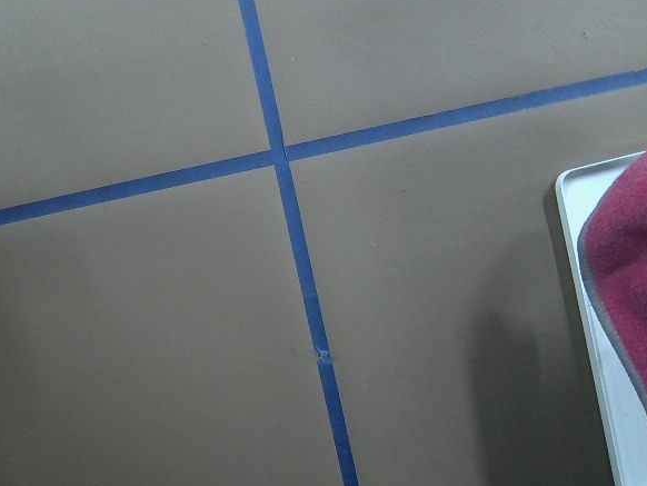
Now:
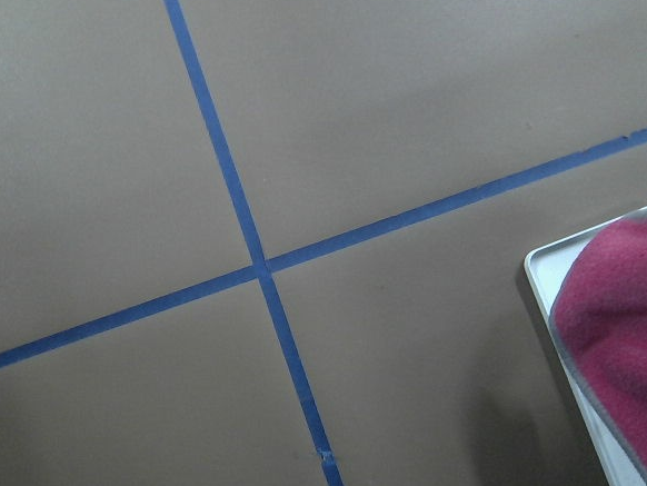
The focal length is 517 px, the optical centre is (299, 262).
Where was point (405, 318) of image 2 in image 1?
[422, 225]
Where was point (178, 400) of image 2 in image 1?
[177, 282]
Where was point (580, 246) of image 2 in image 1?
[620, 170]
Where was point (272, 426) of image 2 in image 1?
[272, 319]
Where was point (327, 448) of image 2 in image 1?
[325, 347]
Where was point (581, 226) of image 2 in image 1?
[622, 151]
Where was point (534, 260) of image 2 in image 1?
[566, 181]
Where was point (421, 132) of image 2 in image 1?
[470, 27]
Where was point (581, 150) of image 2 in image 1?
[635, 70]
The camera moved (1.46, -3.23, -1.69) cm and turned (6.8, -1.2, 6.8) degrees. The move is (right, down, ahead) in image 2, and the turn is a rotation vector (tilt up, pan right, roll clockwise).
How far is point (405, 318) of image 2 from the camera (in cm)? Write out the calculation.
In image 1: (422, 225)
Lens distortion: small
Corrected for the turn = (422, 225) rotated by (-6.8, 1.2, -6.8) degrees = (431, 271)
Disparity in y = 271 - 318 = -47 px
Pixels from centre = 271 - 262 = 9 px
Depth = (focal length * move down - pixels from centre * move ahead) / disparity = (517 * (-3.23) - 9 * (-1.69)) / (-47) = (-1669.91 - (-15.21)) / (-47) = -1654.7 / (-47) = 35.2 cm
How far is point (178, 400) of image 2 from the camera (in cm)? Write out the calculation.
In image 1: (177, 282)
Lens distortion: small
Corrected for the turn = (177, 282) rotated by (-6.8, 1.2, -6.8) degrees = (194, 358)
Disparity in y = 358 - 400 = -42 px
Pixels from centre = 358 - 262 = 96 px
Depth = (focal length * move down - pixels from centre * move ahead) / disparity = (517 * (-3.23) - 96 * (-1.69)) / (-42) = (-1669.91 - (-162.24)) / (-42) = -1507.67 / (-42) = 35.9 cm
